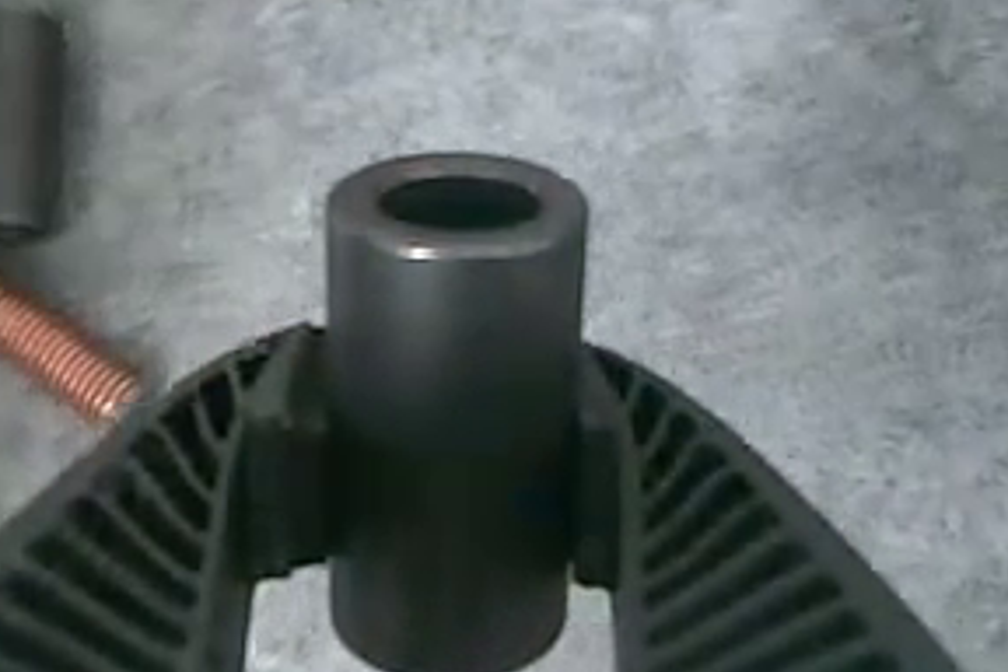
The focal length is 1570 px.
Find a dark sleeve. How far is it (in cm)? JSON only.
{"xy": [453, 320], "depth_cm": 11.1}
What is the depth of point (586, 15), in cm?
22.9
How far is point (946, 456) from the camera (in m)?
0.202
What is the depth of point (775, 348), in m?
0.211
